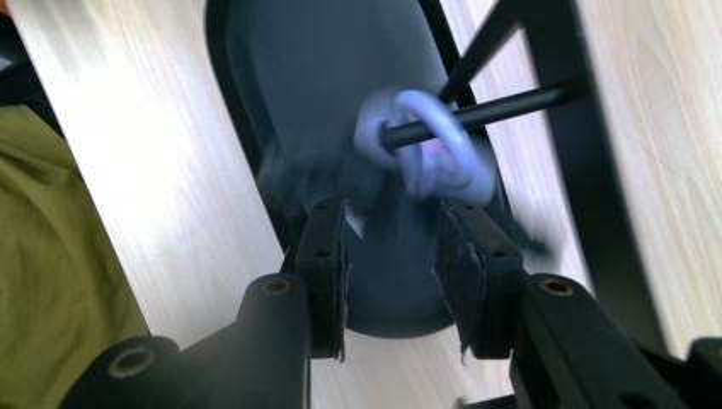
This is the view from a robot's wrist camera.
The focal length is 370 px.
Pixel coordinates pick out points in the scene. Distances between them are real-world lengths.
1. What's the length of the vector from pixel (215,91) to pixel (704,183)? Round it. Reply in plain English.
I get 35 cm.
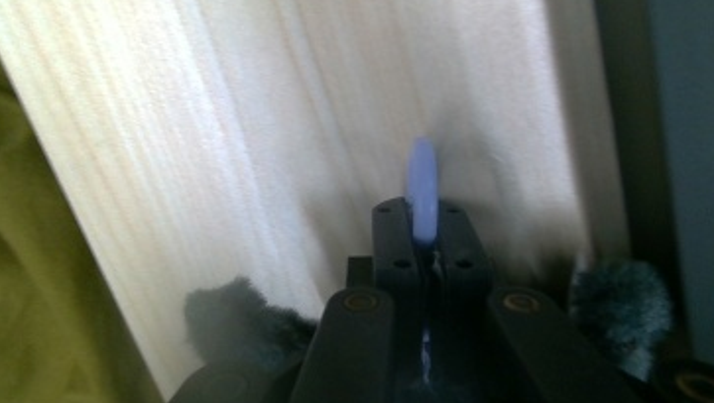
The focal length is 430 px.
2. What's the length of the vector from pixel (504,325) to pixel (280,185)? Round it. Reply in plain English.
I get 7 cm.
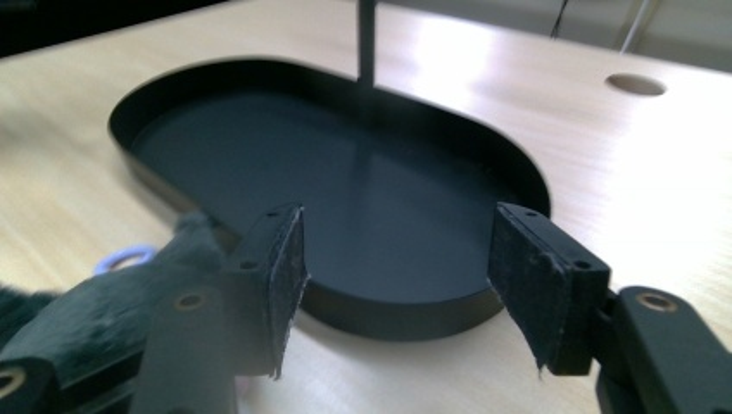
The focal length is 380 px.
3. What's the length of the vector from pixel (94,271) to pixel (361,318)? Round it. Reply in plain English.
I get 14 cm.
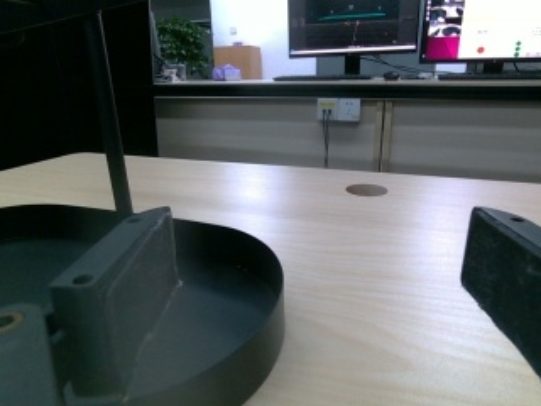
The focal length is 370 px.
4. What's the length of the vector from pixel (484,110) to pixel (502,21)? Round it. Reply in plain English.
I get 46 cm.
